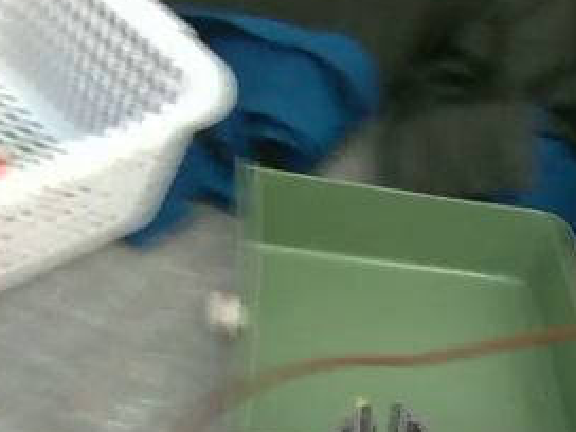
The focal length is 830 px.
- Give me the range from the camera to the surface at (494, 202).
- 54.1 cm from the camera.
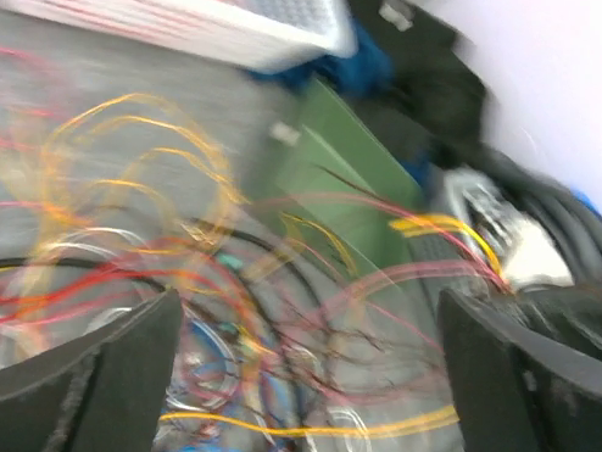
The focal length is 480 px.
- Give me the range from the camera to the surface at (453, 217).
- 60.5 cm from the camera.
